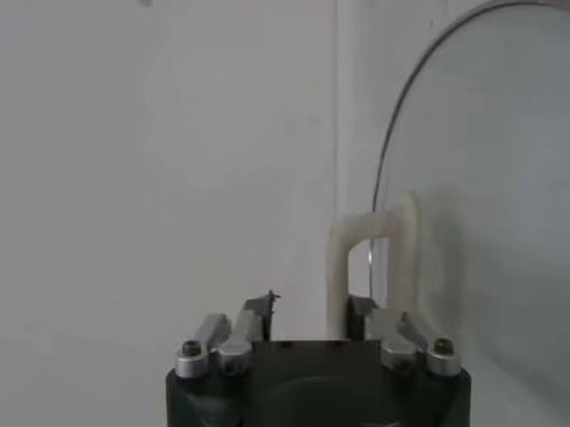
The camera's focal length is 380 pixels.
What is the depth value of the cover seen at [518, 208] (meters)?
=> Roughly 0.164 m.
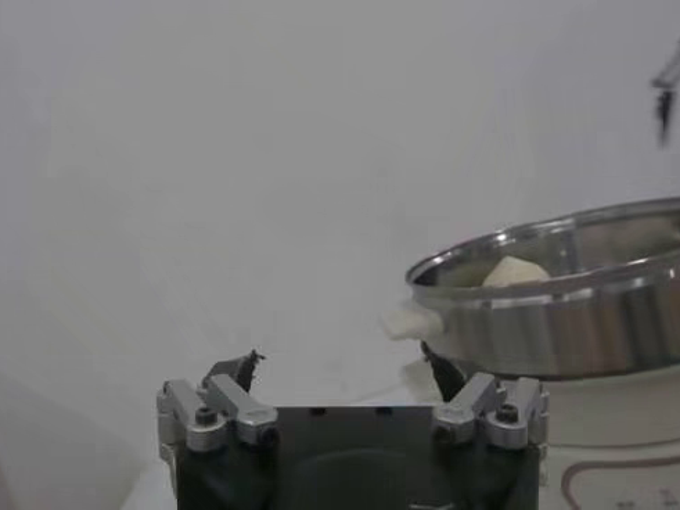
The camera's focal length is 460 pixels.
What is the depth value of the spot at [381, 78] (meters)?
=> Roughly 0.678 m.
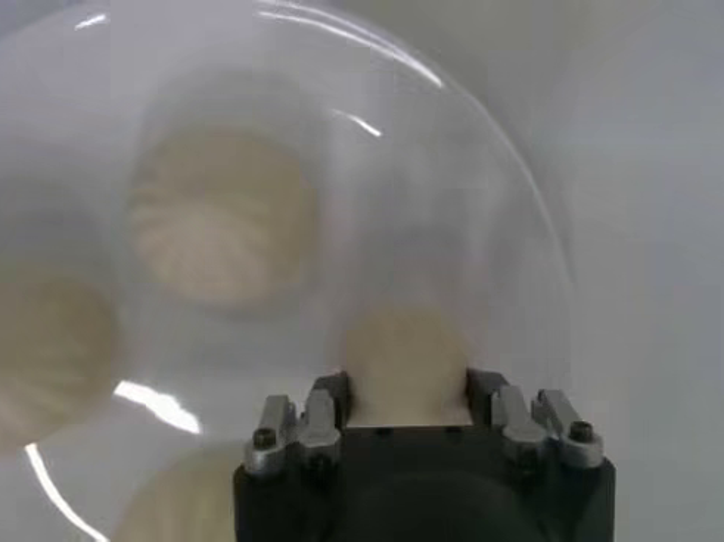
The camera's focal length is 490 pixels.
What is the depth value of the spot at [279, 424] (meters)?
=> Roughly 0.166 m.
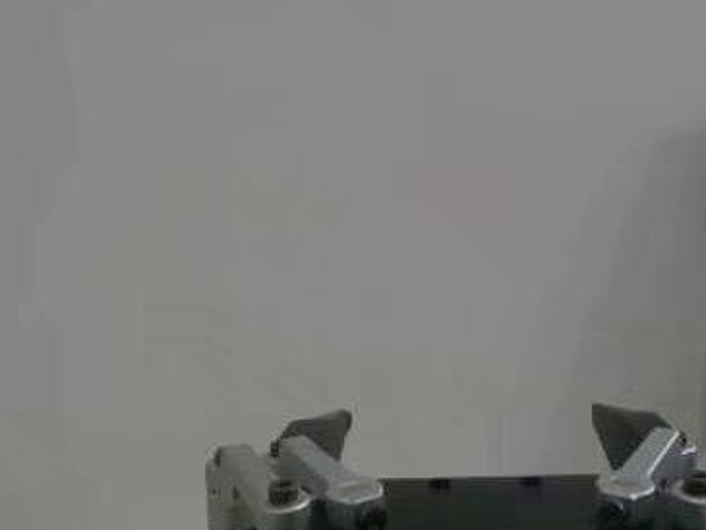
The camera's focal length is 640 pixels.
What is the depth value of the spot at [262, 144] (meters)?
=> Roughly 0.554 m.
